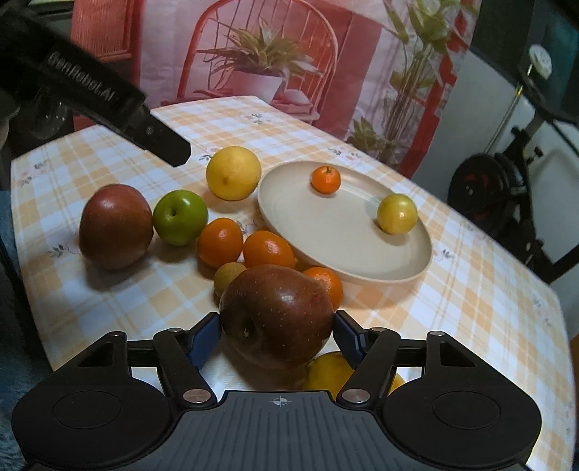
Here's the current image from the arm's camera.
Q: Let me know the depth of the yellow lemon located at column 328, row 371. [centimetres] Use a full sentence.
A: The z-distance from the camera to the yellow lemon located at column 328, row 371 is 12.4 cm.
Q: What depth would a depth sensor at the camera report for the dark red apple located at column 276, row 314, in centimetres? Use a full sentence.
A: The estimated depth of the dark red apple located at column 276, row 314 from the camera is 11.5 cm.
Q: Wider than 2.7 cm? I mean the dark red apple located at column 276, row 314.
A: Yes
